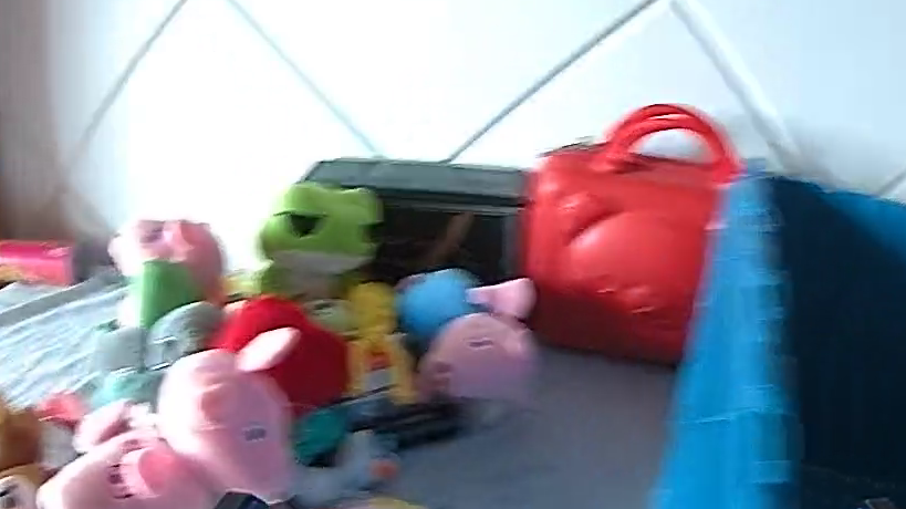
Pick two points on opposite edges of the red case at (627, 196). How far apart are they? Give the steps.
Physical size ≈ 29.1 cm
Opposite edges: (580, 347), (656, 106)
Size in pixels = √((656 − 580)² + (347 − 106)²) = 253 px
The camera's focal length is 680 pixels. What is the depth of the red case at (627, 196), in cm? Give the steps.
Depth = focal length × physical size ÷ size in pixels = 680 × 29.1 ÷ 253 = 78.2 cm
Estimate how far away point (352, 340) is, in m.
0.64
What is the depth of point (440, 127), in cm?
84.8
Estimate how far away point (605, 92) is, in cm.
83.0
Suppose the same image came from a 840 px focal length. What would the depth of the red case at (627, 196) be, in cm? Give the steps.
Depth = focal length × physical size ÷ size in pixels = 840 × 29.1 ÷ 253 = 96.6 cm
